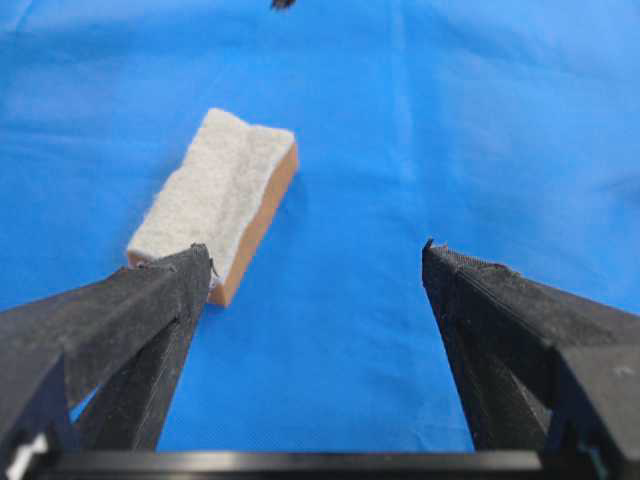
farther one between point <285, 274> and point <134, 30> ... Point <134, 30>.
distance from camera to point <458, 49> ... 45.1 cm.
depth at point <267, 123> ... 40.0 cm.
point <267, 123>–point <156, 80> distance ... 8.1 cm.
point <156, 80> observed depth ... 41.4 cm.
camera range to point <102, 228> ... 35.2 cm.
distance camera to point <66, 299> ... 11.6 cm.
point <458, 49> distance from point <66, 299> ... 39.4 cm.
